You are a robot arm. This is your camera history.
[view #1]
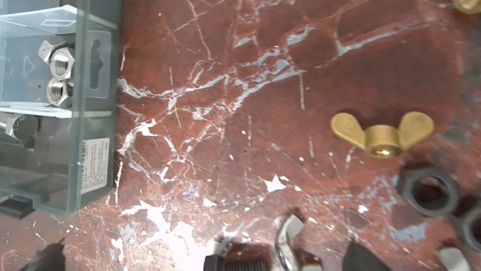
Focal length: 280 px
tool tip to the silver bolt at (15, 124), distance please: 22.5 centimeters.
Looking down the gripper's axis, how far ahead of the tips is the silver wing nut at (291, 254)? 4.7 centimeters.
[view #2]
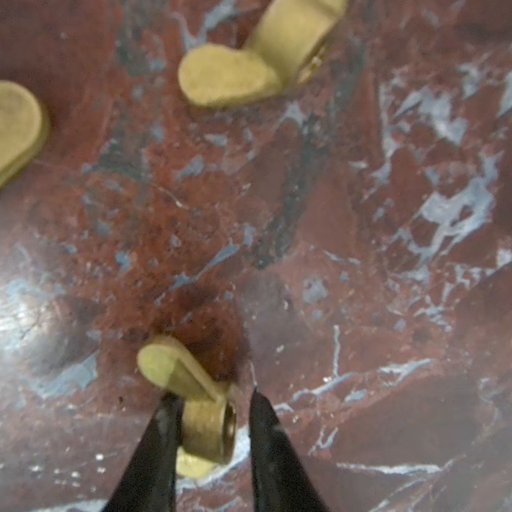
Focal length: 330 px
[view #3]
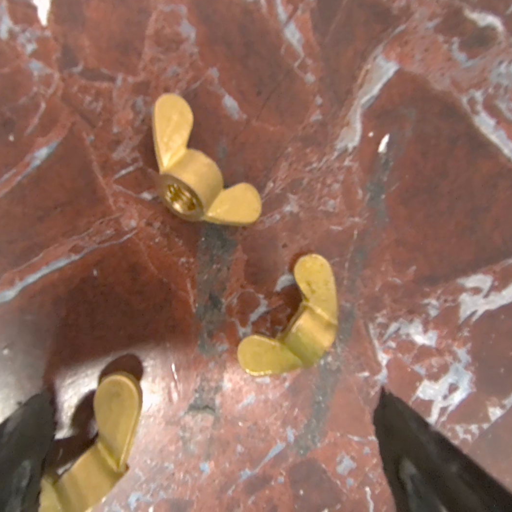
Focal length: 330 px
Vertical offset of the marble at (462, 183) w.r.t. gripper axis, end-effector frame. Up: 4.9 centimeters.
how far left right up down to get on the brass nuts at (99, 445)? Left: 3.0 centimeters; down: 0.5 centimeters.
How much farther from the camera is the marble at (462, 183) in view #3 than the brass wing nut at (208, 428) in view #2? 3.0 centimeters.
